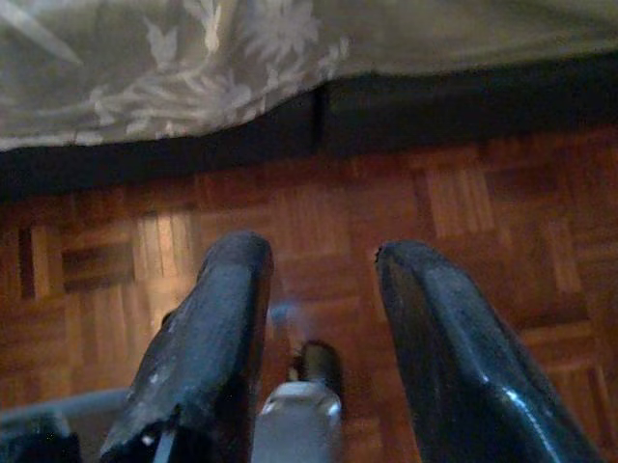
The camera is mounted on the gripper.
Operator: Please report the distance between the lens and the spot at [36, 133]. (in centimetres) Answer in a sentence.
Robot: Looking through the camera, the spot at [36, 133] is about 43.5 cm away.
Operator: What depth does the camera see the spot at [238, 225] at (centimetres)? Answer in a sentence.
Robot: The estimated depth of the spot at [238, 225] from the camera is 70.1 cm.
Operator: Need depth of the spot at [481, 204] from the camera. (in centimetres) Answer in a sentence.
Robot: The z-distance from the camera to the spot at [481, 204] is 69.2 cm.
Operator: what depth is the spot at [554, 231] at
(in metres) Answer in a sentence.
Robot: The distance between the lens and the spot at [554, 231] is 0.683 m.
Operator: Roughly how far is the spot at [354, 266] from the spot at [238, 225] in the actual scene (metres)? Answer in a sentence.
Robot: A straight line from the spot at [354, 266] to the spot at [238, 225] would be 0.224 m long.
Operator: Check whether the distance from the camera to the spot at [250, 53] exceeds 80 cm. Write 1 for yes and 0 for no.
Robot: 0
